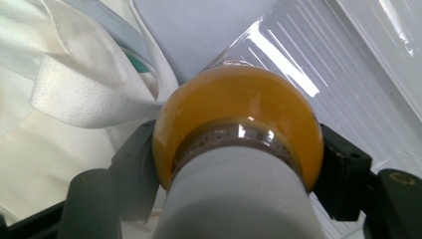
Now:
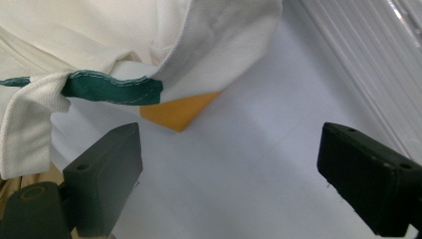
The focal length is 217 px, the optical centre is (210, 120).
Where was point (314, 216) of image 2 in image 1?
out of view
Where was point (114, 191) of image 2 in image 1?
on the gripper
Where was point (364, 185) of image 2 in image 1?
on the gripper
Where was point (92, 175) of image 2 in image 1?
on the gripper
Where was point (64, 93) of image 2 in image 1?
on the gripper
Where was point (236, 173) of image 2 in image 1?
out of view
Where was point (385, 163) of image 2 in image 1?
on the gripper
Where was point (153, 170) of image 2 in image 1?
out of view
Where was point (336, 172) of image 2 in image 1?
on the gripper
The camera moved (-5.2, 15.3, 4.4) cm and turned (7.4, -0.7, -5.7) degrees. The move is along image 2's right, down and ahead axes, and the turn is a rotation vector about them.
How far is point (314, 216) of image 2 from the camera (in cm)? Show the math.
Match in image 1: out of view, so can't triangulate
Depth by eye ≈ 20.9 cm
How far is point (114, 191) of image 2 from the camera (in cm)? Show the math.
Match in image 1: it moves with the camera, so can't triangulate
Depth by eye ≈ 7.3 cm
